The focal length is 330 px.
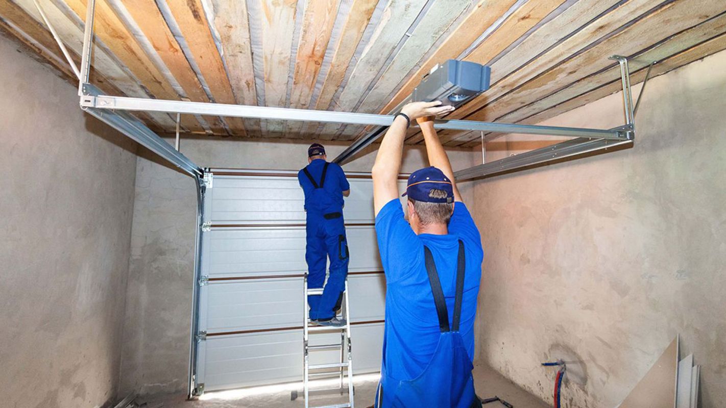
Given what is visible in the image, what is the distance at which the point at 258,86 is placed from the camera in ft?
8.87

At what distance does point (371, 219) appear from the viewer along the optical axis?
4.45m

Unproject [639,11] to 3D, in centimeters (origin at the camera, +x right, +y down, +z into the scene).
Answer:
(143, -99, 169)

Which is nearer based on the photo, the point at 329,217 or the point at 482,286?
the point at 329,217

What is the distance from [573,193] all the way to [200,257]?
4223 millimetres

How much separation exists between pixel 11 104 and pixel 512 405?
16.5ft

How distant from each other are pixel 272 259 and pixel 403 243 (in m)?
3.20

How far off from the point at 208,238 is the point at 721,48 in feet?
16.0

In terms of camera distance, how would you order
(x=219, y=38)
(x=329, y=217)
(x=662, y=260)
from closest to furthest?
1. (x=219, y=38)
2. (x=662, y=260)
3. (x=329, y=217)

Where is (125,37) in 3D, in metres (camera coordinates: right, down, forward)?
(-1.42, -0.99, 1.95)

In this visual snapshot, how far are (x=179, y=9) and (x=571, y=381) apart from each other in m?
4.37

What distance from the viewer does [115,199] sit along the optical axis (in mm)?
3490

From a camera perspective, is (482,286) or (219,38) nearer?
(219,38)

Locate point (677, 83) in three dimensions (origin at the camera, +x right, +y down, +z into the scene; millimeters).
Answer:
(2314, -888, 2396)

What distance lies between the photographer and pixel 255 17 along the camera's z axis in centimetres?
175

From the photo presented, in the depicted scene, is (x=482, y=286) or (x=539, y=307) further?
(x=482, y=286)

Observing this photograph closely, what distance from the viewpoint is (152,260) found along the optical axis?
3939 millimetres

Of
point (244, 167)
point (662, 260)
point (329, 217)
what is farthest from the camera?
point (244, 167)

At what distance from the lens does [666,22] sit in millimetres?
1778

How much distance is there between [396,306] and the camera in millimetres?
1394

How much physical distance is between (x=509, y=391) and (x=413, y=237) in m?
3.65

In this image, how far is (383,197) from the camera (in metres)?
1.37

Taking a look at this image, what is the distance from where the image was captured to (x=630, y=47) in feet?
6.75
